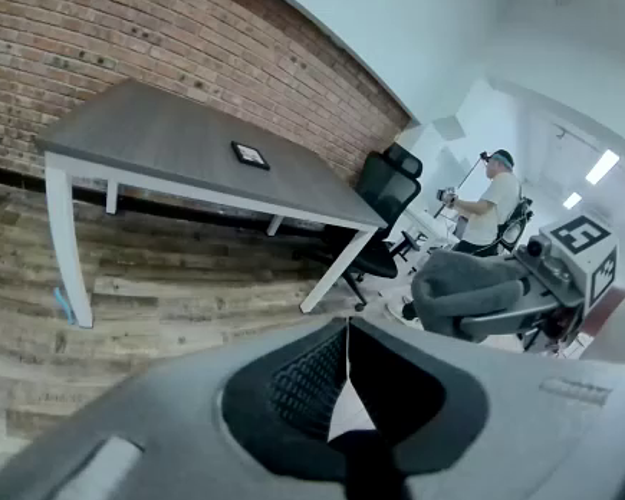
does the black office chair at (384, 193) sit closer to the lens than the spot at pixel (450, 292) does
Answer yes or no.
no
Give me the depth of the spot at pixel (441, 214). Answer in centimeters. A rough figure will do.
~253 centimeters
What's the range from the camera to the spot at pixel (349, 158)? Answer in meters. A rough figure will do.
~1.65 meters
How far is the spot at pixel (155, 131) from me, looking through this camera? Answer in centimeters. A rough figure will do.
~52 centimeters
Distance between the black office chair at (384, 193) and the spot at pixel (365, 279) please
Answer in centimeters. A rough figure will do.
~86 centimeters
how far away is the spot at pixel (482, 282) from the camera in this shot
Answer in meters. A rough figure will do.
~0.16 meters
